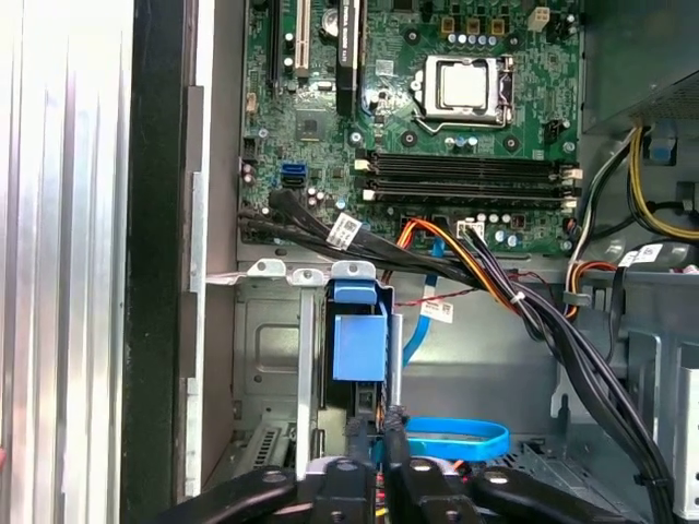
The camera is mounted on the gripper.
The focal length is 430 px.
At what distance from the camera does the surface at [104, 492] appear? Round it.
33 centimetres
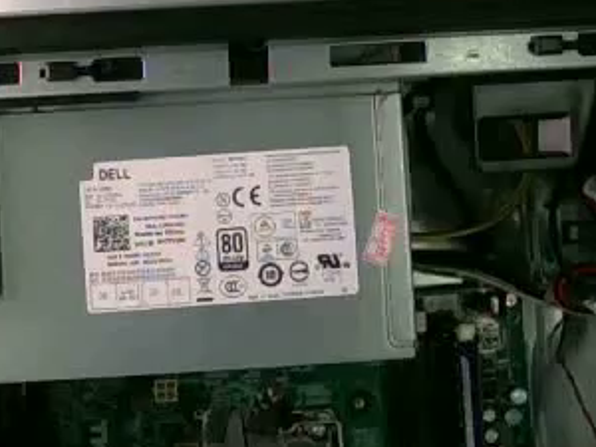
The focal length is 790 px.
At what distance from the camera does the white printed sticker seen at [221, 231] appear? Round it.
22 centimetres
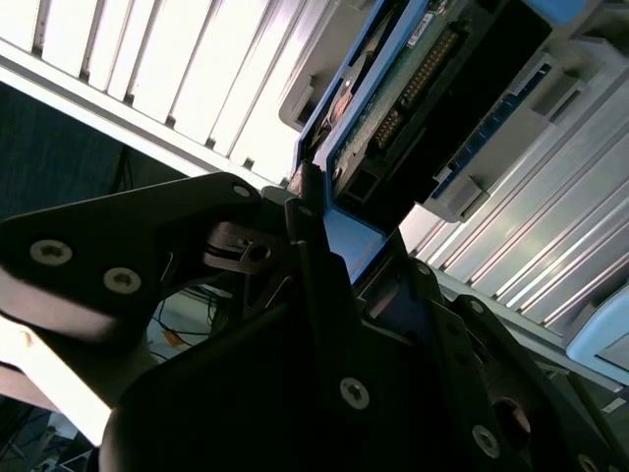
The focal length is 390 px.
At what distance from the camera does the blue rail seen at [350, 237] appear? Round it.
14 centimetres
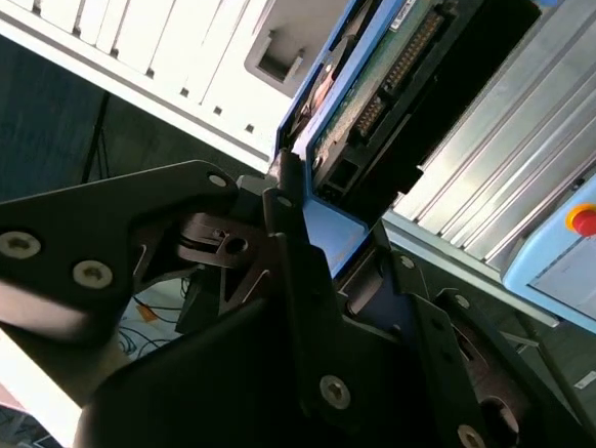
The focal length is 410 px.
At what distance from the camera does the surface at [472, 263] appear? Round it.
55 centimetres
